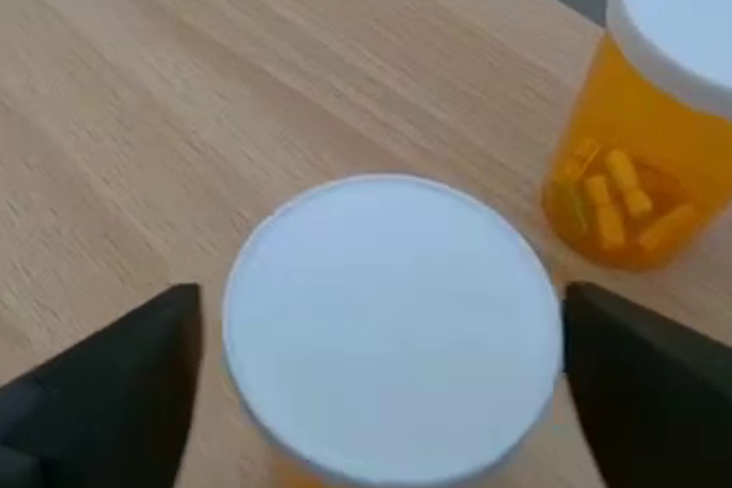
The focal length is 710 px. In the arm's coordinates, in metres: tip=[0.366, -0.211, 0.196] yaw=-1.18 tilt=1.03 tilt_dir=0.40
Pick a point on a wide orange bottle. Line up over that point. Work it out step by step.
Wide orange bottle: pixel (386, 362)
Going straight down, the gripper lands at: (387, 313)
Gap right in the image ≈ -0.002 m
Gap up in the image ≈ -0.016 m
Image right, in the arm's axes = (cos(yaw), sin(yaw)) = (cos(-1.18), sin(-1.18)) = (0.381, -0.925)
Image up, in the arm's axes = (-sin(yaw), cos(yaw)) = (0.925, 0.381)
Move = gap right × image right + gap up × image up = -0.002 × (0.381, -0.925) + (-0.016) × (0.925, 0.381) = (-0.016, -0.004) m
Goal = tip + move = (0.366, -0.211) + (-0.016, -0.004) = (0.350, -0.215) m
Length of the move = √((-0.016)² + (-0.004)²) = 0.016 m
Lined up to begin with (within 0.02 m)? 0.016 < 0.02, so yes
